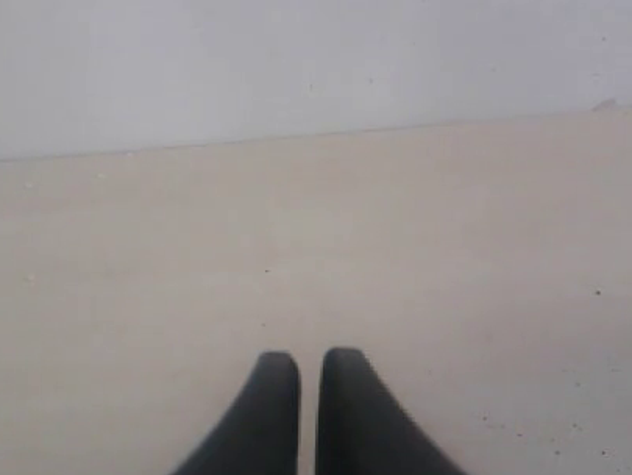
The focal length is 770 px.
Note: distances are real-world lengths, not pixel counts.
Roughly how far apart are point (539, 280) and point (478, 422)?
141 mm

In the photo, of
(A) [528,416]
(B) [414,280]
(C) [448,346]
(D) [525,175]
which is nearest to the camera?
(A) [528,416]

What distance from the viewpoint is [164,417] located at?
40.9 cm

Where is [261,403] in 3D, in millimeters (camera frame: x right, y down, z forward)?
(-7, 21, 96)

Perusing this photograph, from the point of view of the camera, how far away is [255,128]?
719mm

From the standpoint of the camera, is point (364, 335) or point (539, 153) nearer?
point (364, 335)

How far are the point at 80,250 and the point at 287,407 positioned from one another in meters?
0.497

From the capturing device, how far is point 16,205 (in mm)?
635

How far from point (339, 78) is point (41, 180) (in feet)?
0.917

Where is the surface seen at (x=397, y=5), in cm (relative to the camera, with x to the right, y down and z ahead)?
(7.0, -20.1, 66.7)

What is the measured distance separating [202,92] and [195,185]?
0.311 ft

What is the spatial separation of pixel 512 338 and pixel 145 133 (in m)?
0.405

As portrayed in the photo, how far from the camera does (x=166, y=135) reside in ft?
2.335

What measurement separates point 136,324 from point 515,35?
433 millimetres

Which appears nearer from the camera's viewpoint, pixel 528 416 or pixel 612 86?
pixel 528 416

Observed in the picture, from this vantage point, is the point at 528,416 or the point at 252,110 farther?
the point at 252,110

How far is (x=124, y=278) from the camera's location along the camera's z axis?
529 millimetres

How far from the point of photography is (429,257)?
533mm

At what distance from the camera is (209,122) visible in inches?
27.94

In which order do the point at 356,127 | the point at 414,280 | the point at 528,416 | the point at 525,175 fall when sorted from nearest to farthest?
the point at 528,416 → the point at 414,280 → the point at 525,175 → the point at 356,127

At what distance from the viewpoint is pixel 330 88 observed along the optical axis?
70.4 centimetres

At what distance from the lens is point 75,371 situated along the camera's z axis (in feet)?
1.465

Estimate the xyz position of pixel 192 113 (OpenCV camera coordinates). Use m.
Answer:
(-0.113, -0.114, 0.703)
